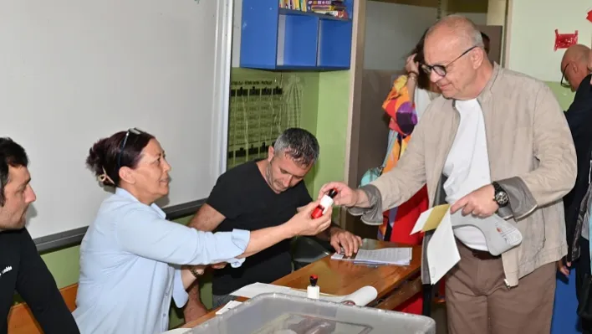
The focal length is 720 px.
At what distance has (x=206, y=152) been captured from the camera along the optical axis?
375cm

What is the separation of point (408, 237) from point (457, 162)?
155cm

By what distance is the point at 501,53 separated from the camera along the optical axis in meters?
5.10

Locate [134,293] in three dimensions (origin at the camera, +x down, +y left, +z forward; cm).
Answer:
(46, 59, 264)

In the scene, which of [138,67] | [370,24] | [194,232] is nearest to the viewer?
[194,232]

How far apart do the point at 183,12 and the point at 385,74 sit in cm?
199

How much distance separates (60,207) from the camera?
2.85 metres

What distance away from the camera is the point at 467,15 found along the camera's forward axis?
5805 millimetres

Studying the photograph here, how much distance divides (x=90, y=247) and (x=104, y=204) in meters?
0.17

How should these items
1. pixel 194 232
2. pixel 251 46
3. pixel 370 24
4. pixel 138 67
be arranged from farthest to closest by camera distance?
pixel 370 24 → pixel 251 46 → pixel 138 67 → pixel 194 232

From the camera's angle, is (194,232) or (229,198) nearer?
(194,232)

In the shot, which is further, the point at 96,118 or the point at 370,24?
the point at 370,24

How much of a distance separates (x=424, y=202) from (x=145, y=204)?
2056 millimetres

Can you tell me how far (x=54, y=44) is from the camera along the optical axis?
8.93 feet

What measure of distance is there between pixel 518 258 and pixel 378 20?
2.71 m

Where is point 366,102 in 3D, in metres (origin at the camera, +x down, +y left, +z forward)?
(-0.43, -0.47, 4.84)

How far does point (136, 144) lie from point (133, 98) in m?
0.53

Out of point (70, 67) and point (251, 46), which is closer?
point (70, 67)

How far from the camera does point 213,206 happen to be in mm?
3287

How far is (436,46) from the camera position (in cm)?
260

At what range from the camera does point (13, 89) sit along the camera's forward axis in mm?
2564

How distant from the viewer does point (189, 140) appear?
141 inches

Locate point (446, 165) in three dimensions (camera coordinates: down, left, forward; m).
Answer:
(-0.01, -0.60, 2.85)
